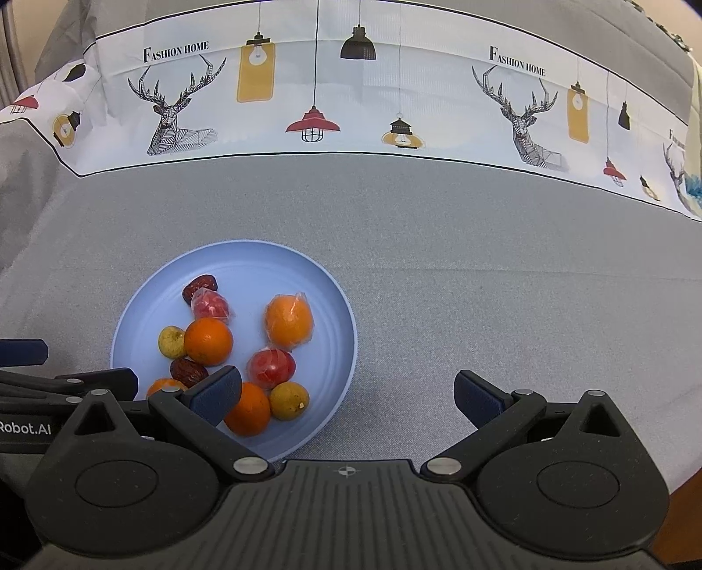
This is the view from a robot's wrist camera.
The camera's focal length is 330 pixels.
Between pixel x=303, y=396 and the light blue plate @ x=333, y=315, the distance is 7 cm.
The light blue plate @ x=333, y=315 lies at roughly 26 cm from the camera.
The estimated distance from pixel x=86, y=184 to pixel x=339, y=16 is 50 cm.
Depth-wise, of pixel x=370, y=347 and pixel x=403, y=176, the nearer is pixel x=370, y=347.
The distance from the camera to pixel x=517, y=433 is 7 cm.
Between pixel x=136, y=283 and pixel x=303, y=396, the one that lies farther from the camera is pixel x=136, y=283.
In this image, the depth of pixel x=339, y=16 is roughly 40 cm.
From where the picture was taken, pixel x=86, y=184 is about 38 cm away.
